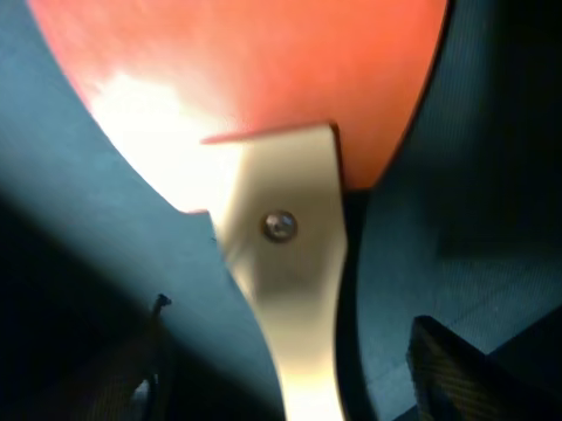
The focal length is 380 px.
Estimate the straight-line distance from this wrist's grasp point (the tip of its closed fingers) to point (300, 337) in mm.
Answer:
19

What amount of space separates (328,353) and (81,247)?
8.6 cm

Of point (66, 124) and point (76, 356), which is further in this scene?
point (76, 356)

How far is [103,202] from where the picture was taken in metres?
0.120

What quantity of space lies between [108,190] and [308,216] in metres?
0.064

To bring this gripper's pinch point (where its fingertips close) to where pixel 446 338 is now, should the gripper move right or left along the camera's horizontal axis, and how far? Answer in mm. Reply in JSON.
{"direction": "right", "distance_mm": 35}

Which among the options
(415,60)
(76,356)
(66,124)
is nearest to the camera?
(415,60)

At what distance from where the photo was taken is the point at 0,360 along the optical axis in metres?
0.122

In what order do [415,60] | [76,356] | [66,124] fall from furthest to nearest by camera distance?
1. [76,356]
2. [66,124]
3. [415,60]

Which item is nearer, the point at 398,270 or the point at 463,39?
the point at 463,39

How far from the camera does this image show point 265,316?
112mm

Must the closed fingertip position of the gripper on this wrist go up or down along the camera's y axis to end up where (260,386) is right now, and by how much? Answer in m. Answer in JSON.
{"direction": "down", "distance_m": 0.030}

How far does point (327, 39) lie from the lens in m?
0.090

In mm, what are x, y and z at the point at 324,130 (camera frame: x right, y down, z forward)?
(11, -20, 96)

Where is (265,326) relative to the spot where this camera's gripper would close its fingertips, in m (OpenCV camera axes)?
(-0.006, 0.000, 0.018)

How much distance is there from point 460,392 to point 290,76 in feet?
0.254

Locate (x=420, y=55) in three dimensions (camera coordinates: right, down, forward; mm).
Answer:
(34, -37, 90)

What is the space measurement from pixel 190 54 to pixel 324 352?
0.091 metres

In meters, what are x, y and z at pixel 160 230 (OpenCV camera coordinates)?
(-0.038, 0.007, 0.122)

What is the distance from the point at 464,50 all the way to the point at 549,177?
4.5cm

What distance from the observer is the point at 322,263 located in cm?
10.5

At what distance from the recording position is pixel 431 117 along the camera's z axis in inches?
4.16

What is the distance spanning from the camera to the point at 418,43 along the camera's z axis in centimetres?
8.9

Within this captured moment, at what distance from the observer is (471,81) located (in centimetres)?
10.2

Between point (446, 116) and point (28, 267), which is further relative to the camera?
point (28, 267)

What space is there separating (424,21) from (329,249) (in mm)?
61

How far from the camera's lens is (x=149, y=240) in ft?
0.405
